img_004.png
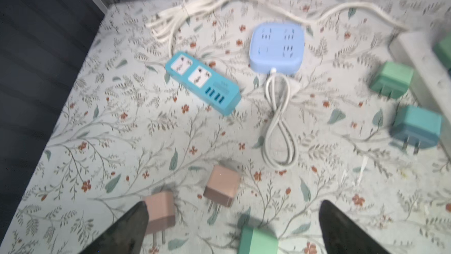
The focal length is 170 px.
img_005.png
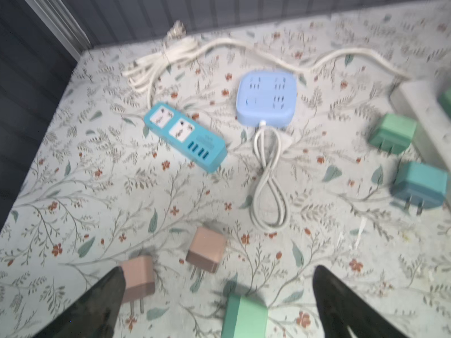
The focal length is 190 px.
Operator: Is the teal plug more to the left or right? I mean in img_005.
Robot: Right.
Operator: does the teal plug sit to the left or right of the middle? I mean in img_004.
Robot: Right.
